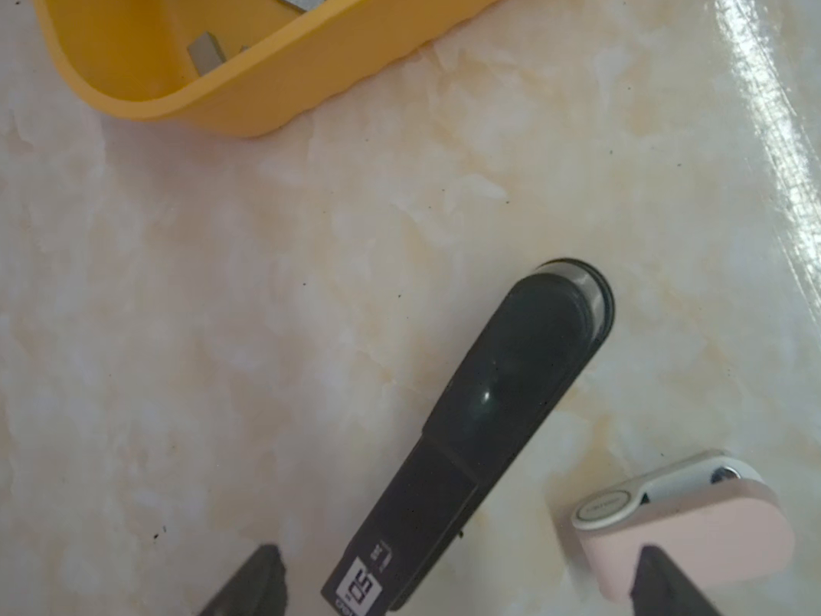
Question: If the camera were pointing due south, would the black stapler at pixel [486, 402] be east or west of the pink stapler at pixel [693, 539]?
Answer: East.

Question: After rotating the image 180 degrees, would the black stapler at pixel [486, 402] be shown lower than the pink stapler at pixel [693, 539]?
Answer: Yes.

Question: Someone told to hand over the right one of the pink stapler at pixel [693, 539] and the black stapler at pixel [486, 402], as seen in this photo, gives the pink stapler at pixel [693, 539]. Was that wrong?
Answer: No.

